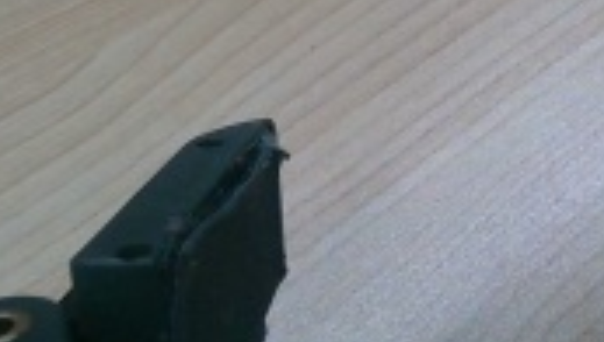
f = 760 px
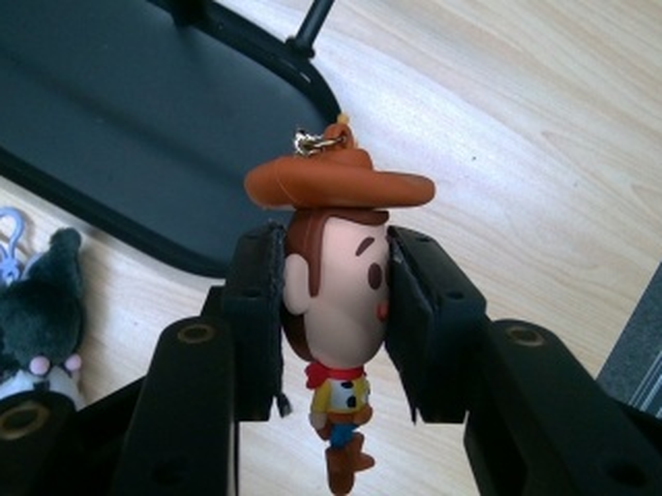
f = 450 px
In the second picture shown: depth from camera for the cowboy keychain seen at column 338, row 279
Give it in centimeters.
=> 9.2
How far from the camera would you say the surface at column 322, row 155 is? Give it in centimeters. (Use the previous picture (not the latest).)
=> 15.2
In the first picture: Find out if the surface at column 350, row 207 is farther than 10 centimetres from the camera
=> yep
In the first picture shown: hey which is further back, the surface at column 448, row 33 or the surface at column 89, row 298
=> surface at column 448, row 33
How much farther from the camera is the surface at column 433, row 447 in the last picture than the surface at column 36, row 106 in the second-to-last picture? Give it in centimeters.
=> 14.7
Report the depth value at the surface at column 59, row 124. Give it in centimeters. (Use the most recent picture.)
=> 28.3
